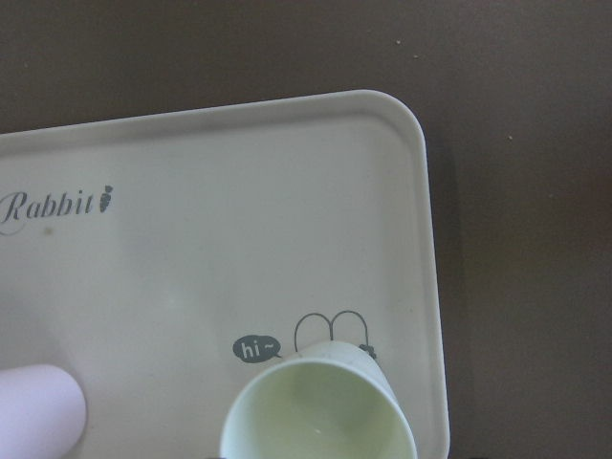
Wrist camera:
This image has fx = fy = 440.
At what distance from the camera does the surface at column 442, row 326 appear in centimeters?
About 24.4 cm

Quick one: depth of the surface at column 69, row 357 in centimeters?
About 27.7 cm

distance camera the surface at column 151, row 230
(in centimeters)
About 27.2 cm

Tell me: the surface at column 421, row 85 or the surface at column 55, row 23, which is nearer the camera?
The surface at column 421, row 85

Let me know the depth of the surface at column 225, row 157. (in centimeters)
About 26.6 cm

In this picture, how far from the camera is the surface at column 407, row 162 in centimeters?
About 24.7 cm

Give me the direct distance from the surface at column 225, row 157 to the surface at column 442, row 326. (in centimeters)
About 15.9 cm

